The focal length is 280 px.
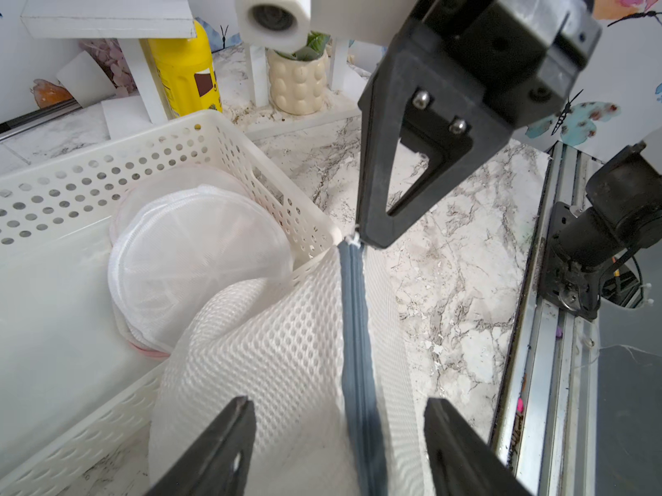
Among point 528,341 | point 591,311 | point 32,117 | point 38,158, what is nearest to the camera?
point 528,341

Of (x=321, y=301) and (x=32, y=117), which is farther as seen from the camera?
(x=32, y=117)

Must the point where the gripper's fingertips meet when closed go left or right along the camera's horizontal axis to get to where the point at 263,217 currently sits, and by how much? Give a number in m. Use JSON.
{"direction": "left", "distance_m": 0.077}

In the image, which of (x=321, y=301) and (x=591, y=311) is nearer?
(x=321, y=301)

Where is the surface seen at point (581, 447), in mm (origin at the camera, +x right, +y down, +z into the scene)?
(252, 188, 269)

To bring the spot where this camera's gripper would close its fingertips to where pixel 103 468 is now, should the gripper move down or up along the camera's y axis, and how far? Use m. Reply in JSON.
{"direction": "down", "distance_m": 0.113}

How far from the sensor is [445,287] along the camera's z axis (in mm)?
354

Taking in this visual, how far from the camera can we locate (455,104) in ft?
0.36

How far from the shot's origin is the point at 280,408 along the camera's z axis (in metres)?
0.12

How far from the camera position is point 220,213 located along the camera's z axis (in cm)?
29.6

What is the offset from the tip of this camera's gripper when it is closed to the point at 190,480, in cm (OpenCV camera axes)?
(-3.3, -0.6, -3.5)

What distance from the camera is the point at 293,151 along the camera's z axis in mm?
466

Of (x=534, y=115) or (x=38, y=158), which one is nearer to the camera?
(x=534, y=115)

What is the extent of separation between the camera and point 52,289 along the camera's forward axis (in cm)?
29.0

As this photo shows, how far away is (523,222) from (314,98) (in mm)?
396

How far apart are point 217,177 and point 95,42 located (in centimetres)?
32.8

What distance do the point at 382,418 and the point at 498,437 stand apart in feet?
0.81

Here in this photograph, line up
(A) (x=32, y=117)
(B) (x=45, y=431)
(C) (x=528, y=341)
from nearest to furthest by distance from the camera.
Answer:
(B) (x=45, y=431) → (C) (x=528, y=341) → (A) (x=32, y=117)

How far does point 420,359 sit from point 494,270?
172 mm

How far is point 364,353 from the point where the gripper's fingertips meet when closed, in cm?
2.3

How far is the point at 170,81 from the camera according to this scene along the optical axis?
0.38 meters

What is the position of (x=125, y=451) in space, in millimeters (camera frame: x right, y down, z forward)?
(-170, 158, 232)

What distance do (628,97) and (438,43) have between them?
670 millimetres

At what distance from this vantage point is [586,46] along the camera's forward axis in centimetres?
9.1

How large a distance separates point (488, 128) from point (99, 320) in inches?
13.95

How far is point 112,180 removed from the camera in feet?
1.07

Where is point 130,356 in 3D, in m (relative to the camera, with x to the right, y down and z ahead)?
(-0.189, 0.096, 0.266)
